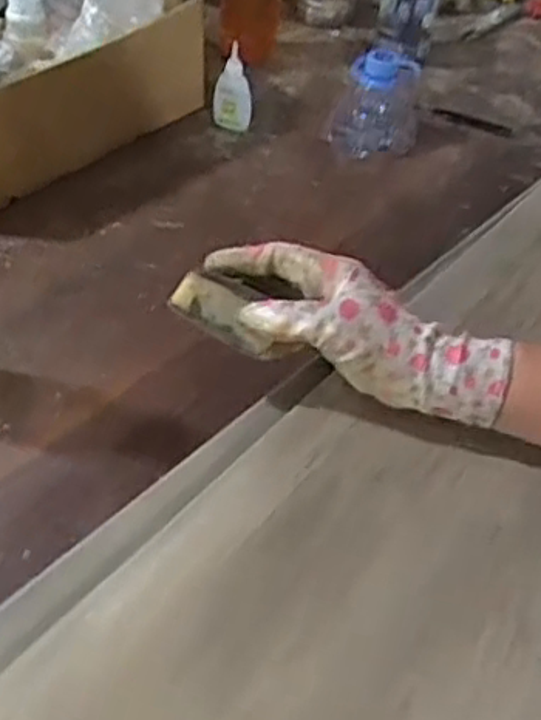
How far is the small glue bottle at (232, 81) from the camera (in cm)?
90.1
